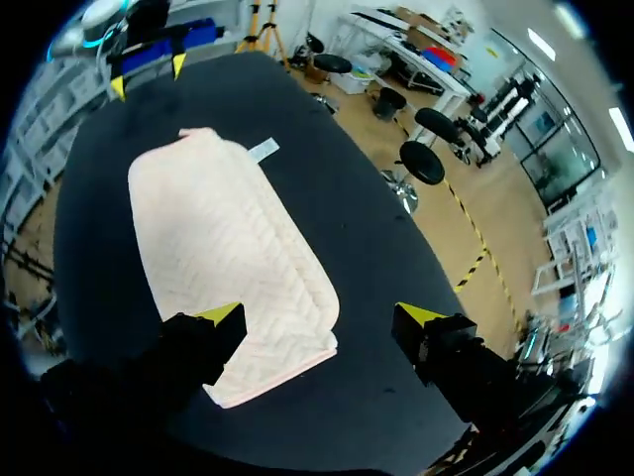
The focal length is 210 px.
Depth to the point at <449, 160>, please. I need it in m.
about 1.667 m

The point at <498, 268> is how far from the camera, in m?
about 1.294 m

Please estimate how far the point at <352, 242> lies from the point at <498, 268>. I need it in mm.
about 1798 mm

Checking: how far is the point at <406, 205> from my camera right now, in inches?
about 48.2 in

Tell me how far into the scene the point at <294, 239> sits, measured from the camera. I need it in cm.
about 27.4 cm

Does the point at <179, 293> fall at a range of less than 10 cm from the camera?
nope

